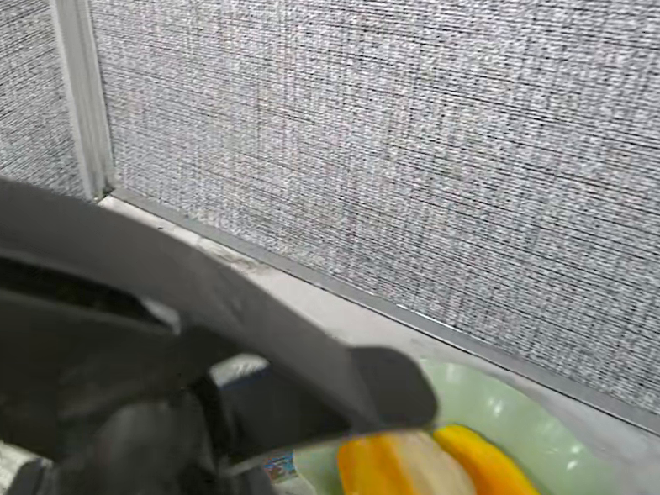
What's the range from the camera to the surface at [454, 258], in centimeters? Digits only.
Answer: 68.6
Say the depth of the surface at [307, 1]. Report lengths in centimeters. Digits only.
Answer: 59.1
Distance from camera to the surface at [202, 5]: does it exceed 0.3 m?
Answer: yes
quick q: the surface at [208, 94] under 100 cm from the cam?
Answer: yes
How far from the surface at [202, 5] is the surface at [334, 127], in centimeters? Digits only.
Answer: 20.6
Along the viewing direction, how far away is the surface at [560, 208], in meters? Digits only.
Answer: 0.611
